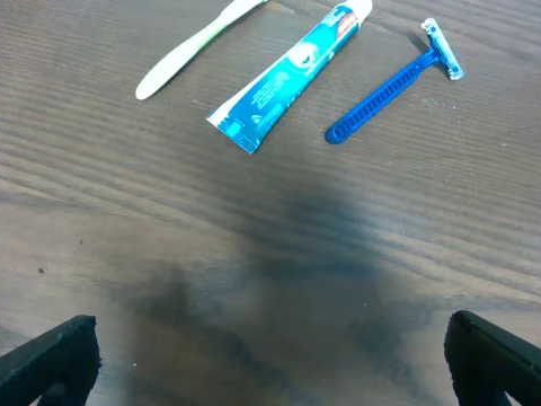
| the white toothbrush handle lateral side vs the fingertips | left |
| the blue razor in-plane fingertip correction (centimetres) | 11.6 right, 5.5 up |
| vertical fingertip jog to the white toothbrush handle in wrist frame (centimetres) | 5.1 up |
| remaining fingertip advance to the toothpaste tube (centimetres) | 13.8 |
